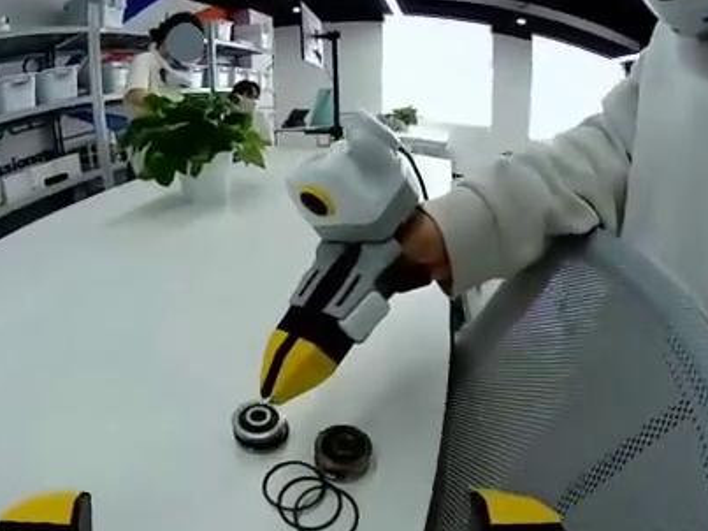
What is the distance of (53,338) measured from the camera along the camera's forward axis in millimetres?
354

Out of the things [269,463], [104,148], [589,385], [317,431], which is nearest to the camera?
[589,385]

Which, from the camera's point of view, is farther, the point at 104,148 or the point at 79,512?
the point at 104,148

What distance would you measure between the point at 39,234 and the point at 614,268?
117.2 cm

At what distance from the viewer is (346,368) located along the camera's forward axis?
34.9cm

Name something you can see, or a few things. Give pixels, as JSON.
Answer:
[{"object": "rings", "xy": [313, 503]}]

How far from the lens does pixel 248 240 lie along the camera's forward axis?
0.65 meters

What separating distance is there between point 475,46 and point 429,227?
5.78 meters

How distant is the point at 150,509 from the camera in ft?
0.62

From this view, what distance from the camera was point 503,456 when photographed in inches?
9.16

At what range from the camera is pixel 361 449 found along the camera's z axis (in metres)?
0.24

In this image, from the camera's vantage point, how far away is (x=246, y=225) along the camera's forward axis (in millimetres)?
718

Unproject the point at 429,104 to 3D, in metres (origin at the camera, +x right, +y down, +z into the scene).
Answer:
(1.177, -2.418, 5.144)

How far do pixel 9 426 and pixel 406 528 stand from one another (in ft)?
1.24

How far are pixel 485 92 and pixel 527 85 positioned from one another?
2.292ft

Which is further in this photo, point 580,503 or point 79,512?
point 580,503

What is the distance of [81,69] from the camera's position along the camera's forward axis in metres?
1.84

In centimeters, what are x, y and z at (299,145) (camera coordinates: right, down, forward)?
(-29.1, -69.9, 205.3)
